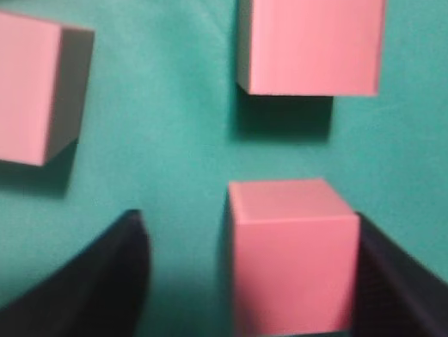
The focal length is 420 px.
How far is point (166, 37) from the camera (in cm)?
11.7
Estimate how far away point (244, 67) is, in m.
0.103
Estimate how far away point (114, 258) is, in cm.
9.3
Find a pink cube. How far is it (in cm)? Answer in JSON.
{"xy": [290, 254], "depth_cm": 10.2}
